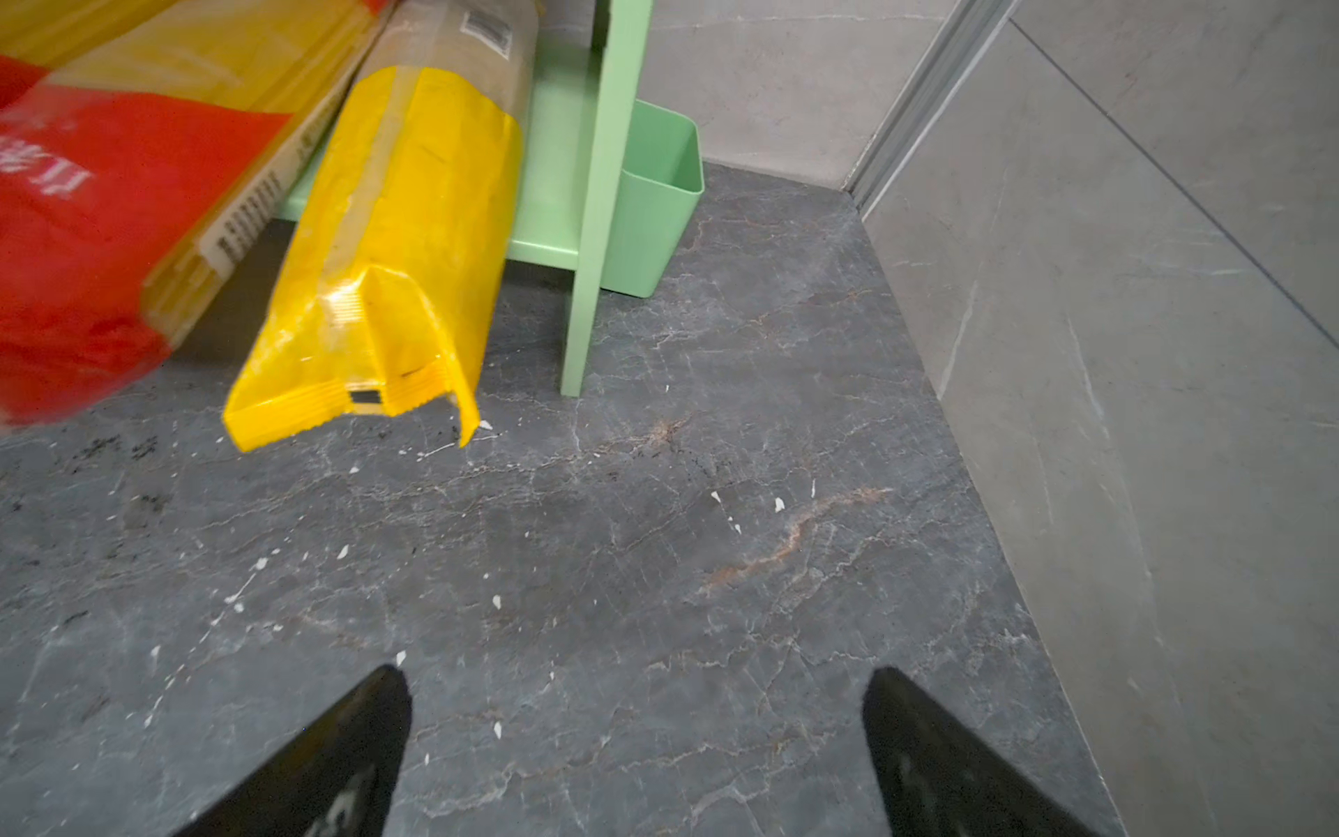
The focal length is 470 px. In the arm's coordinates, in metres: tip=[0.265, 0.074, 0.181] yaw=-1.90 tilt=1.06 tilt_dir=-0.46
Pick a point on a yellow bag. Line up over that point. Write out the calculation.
Yellow bag: pixel (391, 239)
Going straight down, the gripper lands at: (567, 725)
Error right in the image: about -0.081 m
Error up in the image: about 0.112 m
Image right, in the arm's axes = (cos(yaw), sin(yaw)) = (cos(-1.90), sin(-1.90)) = (-0.323, -0.946)
Image up, in the arm's axes = (-sin(yaw), cos(yaw)) = (0.946, -0.323)
Move = error right * image right + error up * image up = -0.081 * (-0.323, -0.946) + 0.112 * (0.946, -0.323) = (0.132, 0.040) m
New position = tip + move = (0.265, 0.074) + (0.132, 0.040) = (0.397, 0.114) m
Length of the move = sqrt(0.132^2 + 0.040^2) = 0.138 m
Lined up before moving (within 0.02 m)? 0.138 >= 0.02, so no
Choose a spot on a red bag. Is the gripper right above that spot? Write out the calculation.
Red bag: pixel (87, 239)
Going straight down, the gripper lands at: (567, 725)
Error right in the image: about -0.159 m
Error up in the image: about 0.101 m
Image right, in the arm's axes = (cos(yaw), sin(yaw)) = (cos(-1.90), sin(-1.90)) = (-0.323, -0.946)
Image up, in the arm's axes = (-sin(yaw), cos(yaw)) = (0.946, -0.323)
Move = error right * image right + error up * image up = -0.159 * (-0.323, -0.946) + 0.101 * (0.946, -0.323) = (0.147, 0.118) m
New position = tip + move = (0.265, 0.074) + (0.147, 0.118) = (0.412, 0.192) m
Length of the move = sqrt(0.147^2 + 0.118^2) = 0.189 m
Lined up (within 0.02 m)? 0.189 >= 0.02, so no
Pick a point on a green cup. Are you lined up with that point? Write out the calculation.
Green cup: pixel (652, 203)
Going straight down, the gripper lands at: (567, 725)
Error right in the image: about 0.021 m
Error up in the image: about 0.272 m
Image right, in the arm's axes = (cos(yaw), sin(yaw)) = (cos(-1.90), sin(-1.90)) = (-0.323, -0.946)
Image up, in the arm's axes = (-sin(yaw), cos(yaw)) = (0.946, -0.323)
Move = error right * image right + error up * image up = 0.021 * (-0.323, -0.946) + 0.272 * (0.946, -0.323) = (0.251, -0.108) m
New position = tip + move = (0.265, 0.074) + (0.251, -0.108) = (0.516, -0.034) m
Length of the move = sqrt(0.251^2 + (-0.108)^2) = 0.273 m
Lined up (within 0.02 m)? 0.273 >= 0.02, so no
